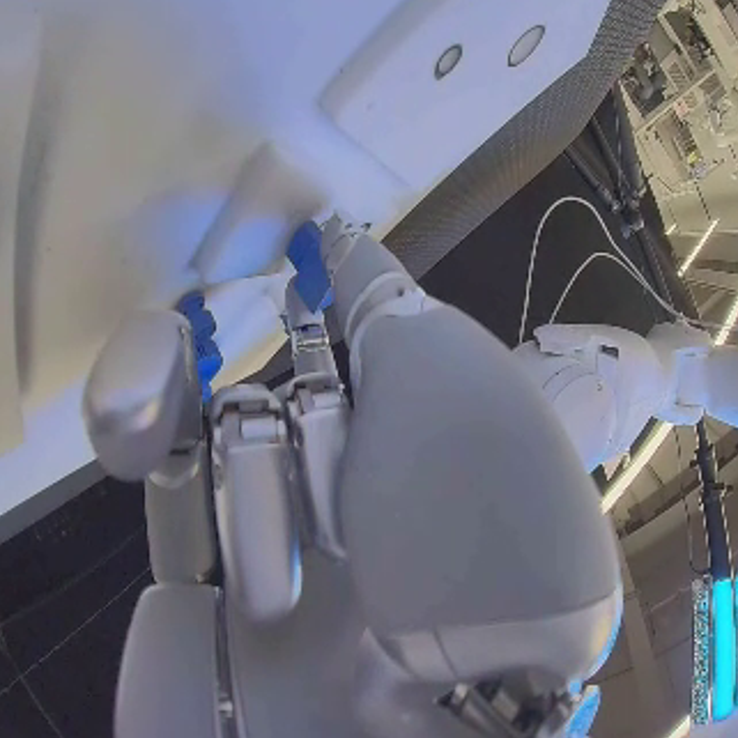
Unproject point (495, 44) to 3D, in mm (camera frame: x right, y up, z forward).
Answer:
(48, 101, 88)

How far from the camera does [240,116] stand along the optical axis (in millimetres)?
69

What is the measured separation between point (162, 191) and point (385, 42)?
72mm

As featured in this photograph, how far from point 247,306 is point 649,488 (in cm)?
391.0

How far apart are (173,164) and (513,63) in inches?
5.71

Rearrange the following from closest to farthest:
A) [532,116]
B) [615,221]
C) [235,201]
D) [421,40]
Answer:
[421,40]
[235,201]
[532,116]
[615,221]

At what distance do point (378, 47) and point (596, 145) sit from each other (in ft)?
2.48

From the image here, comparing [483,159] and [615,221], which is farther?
[615,221]

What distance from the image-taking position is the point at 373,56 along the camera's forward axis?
73 millimetres

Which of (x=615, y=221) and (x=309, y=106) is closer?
(x=309, y=106)

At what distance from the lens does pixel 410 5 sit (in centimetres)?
6.4

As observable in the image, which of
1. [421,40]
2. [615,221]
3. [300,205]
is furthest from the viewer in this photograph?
[615,221]

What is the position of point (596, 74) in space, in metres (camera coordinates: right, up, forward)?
(0.224, 0.233, 0.200)

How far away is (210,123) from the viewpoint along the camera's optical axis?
6.4cm

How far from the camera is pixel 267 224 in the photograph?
10.9 cm

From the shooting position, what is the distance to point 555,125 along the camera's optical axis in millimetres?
284

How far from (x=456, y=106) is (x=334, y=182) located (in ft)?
0.21

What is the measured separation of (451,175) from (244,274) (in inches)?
7.34

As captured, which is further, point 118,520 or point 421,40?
point 118,520

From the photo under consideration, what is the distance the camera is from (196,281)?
119 mm

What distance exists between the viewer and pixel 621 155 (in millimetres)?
449

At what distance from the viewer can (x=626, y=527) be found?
8.185 feet

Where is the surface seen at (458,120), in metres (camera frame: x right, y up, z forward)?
(0.045, 0.101, 0.134)
